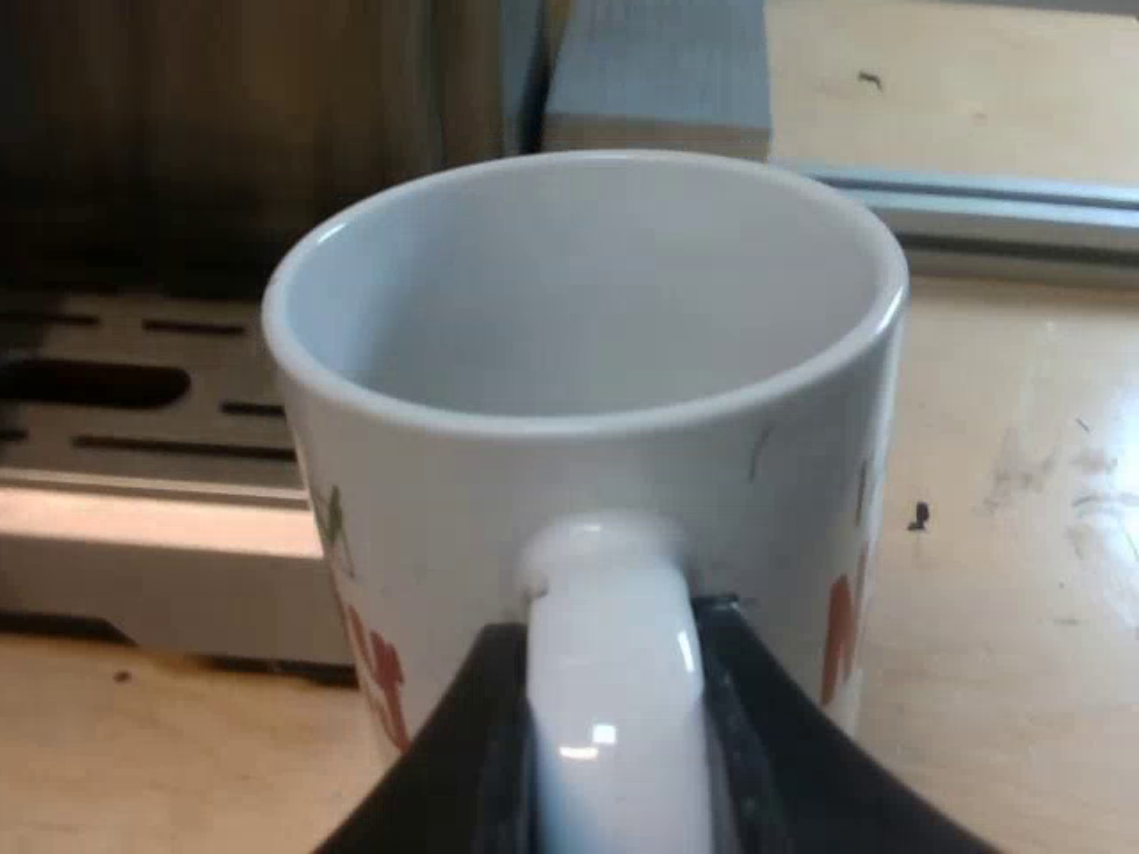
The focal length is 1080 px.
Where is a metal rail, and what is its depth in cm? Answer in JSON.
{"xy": [997, 205], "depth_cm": 42.1}
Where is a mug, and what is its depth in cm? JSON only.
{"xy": [588, 354], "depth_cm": 17.8}
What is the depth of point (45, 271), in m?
0.333
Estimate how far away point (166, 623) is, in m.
0.281
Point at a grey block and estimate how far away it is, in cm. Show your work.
Pixel: (659, 72)
Opposite edges: (552, 80), (767, 80)
Apparent size = 767 - 552 = 215 px
Physical size ≈ 7.6 cm
Distance from the camera = focal length × physical size / apparent size = 1080 × 7.6 / 215 = 38.2 cm
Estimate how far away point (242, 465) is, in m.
0.277
